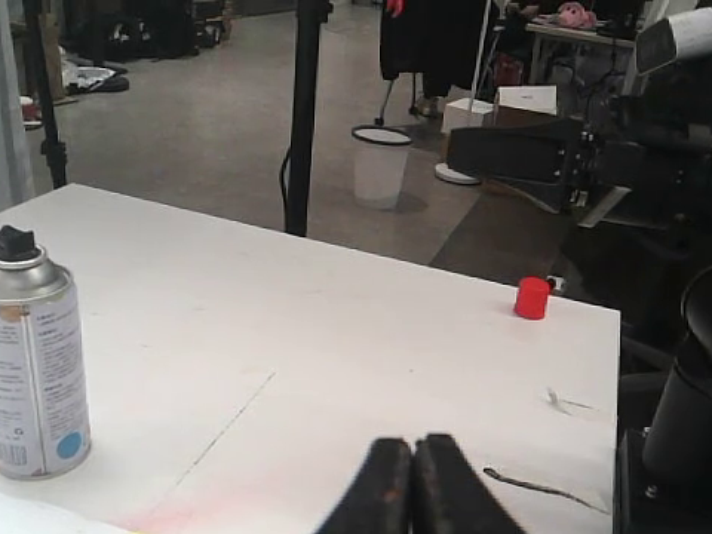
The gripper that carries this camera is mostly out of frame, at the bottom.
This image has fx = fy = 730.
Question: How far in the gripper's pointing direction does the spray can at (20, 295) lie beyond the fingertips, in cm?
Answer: 29.4 centimetres

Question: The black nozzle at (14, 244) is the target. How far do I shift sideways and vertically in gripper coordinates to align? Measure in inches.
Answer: left: 8.8 inches, down: 1.3 inches

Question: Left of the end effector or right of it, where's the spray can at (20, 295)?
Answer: left

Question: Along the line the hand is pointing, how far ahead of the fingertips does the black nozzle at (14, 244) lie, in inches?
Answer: 12.0 inches

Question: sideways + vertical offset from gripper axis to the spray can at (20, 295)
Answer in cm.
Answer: left: 21.9 centimetres, down: 6.0 centimetres

